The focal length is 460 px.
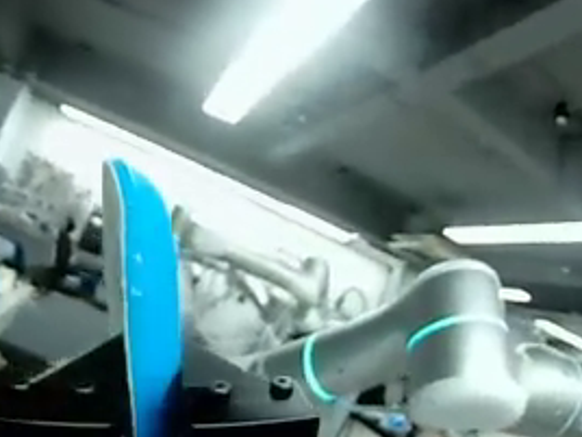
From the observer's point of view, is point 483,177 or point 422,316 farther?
point 483,177

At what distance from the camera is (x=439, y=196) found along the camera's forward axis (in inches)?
185.23

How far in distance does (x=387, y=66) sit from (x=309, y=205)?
2298mm

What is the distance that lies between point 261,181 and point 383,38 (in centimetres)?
249.8

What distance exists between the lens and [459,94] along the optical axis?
3071 mm

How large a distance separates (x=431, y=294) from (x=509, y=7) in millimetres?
2167

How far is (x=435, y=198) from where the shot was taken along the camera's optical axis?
477.6 centimetres

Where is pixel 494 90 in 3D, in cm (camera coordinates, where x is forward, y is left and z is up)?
(289.8, -146.3, 81.5)

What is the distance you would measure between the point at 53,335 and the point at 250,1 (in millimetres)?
2404

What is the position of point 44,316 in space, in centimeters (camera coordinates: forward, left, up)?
(175.9, 104.0, -45.0)

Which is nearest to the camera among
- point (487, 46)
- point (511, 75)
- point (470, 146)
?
point (487, 46)

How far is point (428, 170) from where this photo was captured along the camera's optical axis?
4275 mm

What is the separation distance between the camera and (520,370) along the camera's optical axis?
19.14 inches

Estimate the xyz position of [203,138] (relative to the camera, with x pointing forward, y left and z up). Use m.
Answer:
(4.803, 0.928, 0.858)

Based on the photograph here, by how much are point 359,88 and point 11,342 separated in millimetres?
2924

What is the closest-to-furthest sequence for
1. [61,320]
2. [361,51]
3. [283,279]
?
1. [283,279]
2. [61,320]
3. [361,51]

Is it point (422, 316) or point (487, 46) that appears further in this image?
point (487, 46)

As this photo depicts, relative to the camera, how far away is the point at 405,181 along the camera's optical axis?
15.319 ft

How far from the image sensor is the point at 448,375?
450mm

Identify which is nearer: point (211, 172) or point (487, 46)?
point (487, 46)

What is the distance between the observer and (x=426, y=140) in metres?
3.79

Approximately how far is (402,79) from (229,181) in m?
2.59

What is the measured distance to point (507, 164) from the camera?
3655mm
